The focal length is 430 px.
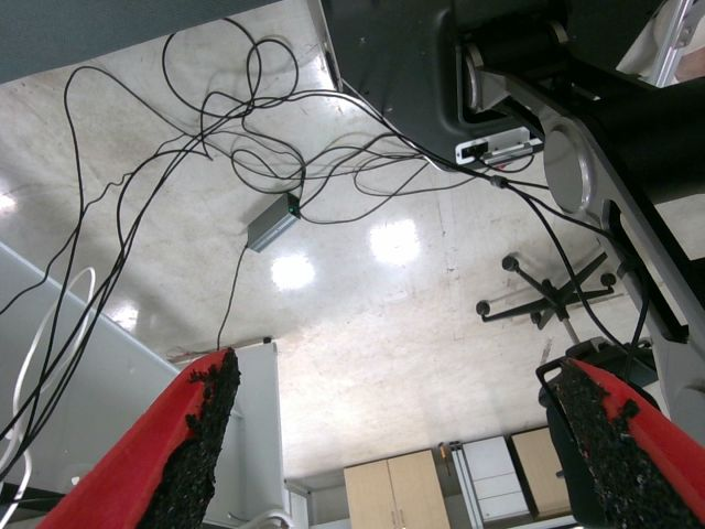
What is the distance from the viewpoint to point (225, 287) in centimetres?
171.5

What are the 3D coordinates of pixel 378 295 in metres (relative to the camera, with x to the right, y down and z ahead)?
(0.084, 0.124, 1.939)

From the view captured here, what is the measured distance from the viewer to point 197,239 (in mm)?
1481

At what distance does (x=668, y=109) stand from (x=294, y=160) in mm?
1011

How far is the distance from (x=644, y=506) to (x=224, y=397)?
3.22 inches

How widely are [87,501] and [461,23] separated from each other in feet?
2.82

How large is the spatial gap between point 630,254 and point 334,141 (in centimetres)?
96.9

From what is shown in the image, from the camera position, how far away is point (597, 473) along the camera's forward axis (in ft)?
0.28

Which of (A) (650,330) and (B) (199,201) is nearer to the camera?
(A) (650,330)

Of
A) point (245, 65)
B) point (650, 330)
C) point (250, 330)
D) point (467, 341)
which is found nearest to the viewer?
point (650, 330)

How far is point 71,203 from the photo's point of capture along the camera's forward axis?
49.97 inches

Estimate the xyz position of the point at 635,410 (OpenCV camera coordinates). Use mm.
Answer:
(50, 26, 77)

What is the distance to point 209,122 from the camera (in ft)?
3.74

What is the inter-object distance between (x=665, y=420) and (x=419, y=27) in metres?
0.81

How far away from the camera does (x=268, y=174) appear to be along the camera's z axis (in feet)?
4.29

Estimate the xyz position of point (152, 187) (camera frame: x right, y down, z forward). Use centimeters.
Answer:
(-61.8, -24.0, 127.1)

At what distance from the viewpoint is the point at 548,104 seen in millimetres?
535

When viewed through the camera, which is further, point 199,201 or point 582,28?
point 199,201

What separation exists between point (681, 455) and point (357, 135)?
125.3 centimetres

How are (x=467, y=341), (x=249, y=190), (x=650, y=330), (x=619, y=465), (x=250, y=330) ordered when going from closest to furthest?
(x=619, y=465)
(x=650, y=330)
(x=249, y=190)
(x=250, y=330)
(x=467, y=341)

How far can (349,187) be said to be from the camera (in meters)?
1.41

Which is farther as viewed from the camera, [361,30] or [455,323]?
[455,323]

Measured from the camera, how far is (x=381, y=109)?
846 mm
